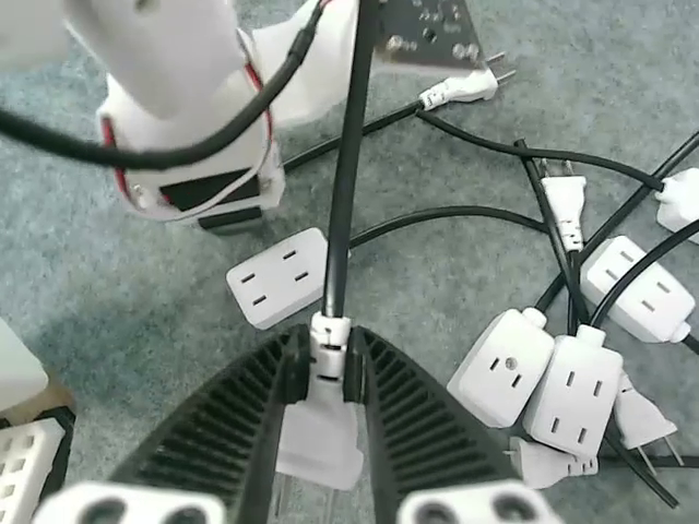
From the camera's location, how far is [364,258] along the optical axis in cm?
25.4

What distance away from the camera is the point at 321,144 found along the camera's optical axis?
0.264m

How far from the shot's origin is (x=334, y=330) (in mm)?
127

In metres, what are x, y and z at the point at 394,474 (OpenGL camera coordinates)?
(0.006, -0.036, -0.085)

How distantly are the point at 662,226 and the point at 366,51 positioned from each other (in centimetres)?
20.1

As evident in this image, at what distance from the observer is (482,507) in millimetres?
74

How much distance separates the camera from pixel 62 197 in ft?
0.844

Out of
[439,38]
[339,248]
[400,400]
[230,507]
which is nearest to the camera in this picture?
[230,507]

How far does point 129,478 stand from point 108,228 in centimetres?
20.5

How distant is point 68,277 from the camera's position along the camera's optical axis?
0.249m

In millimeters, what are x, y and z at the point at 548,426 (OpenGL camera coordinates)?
(85, -73, -222)

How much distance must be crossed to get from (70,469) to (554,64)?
1.072ft

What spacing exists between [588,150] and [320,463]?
227 millimetres

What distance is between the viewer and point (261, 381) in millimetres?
105

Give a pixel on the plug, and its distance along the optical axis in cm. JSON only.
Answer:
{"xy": [319, 437], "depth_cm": 12.8}

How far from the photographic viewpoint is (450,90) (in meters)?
0.264

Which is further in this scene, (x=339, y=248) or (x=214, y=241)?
(x=214, y=241)

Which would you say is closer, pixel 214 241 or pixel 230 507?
pixel 230 507
